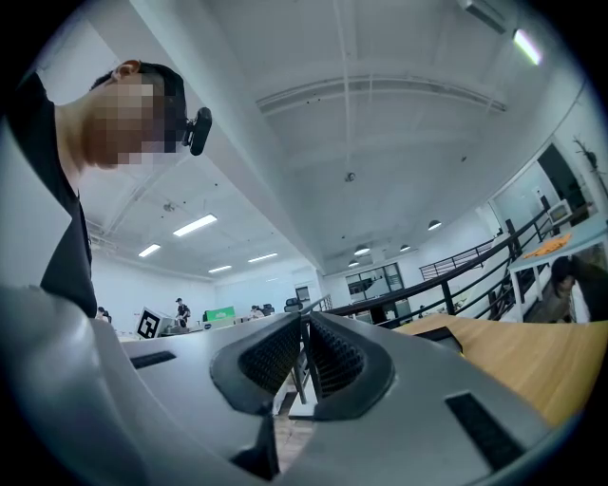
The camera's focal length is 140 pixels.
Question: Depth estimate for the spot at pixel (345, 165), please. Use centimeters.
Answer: 293.2 cm

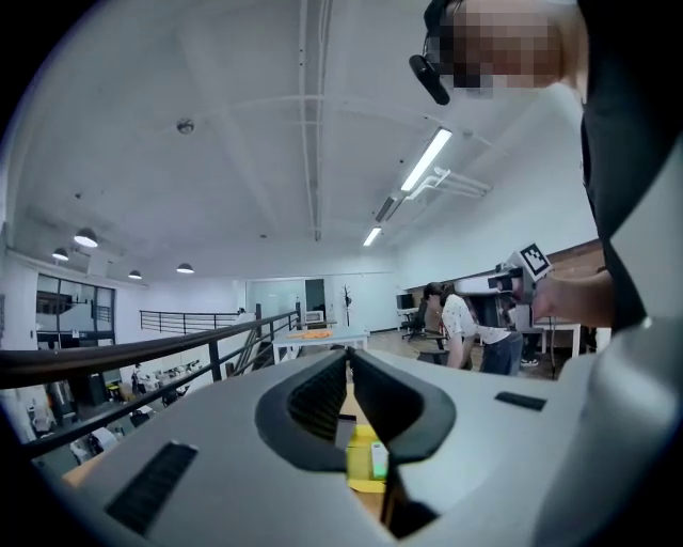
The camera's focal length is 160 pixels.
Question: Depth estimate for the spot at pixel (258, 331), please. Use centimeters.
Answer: 472.6 cm

